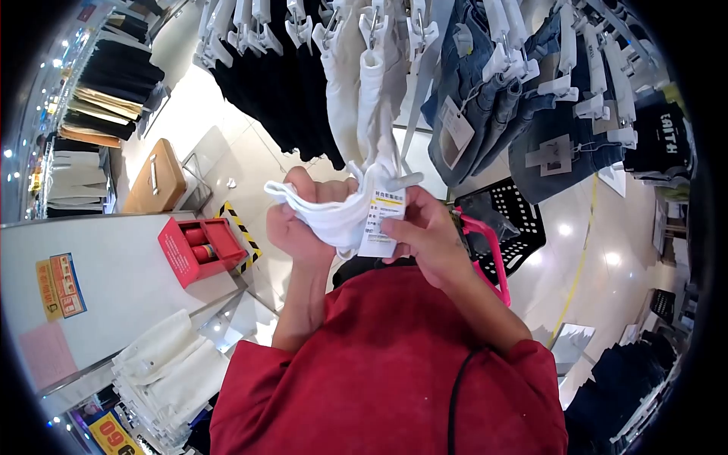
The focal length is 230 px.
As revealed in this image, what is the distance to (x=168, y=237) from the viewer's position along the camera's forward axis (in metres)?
1.054

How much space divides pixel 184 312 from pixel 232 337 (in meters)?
0.958

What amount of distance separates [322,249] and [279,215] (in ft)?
0.240

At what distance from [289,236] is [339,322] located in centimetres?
18.3

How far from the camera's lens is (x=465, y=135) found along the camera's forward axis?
298 mm

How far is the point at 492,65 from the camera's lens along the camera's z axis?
0.166m

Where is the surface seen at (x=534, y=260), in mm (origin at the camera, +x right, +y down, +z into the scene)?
(1346, 205, 1304)

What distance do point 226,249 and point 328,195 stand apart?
138.0 cm

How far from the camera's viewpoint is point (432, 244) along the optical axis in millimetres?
235

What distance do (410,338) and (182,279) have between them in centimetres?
130.1

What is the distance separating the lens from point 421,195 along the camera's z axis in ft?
0.855

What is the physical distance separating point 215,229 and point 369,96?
4.821ft

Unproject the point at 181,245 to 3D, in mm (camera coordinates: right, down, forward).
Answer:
(-955, 75, 1058)

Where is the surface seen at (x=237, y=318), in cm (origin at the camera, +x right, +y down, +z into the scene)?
(-92.5, 70.5, 164.1)

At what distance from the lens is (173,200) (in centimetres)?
124.1

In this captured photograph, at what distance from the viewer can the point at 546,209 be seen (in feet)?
4.201

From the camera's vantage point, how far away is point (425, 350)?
0.245 m

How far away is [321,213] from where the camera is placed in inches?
7.81
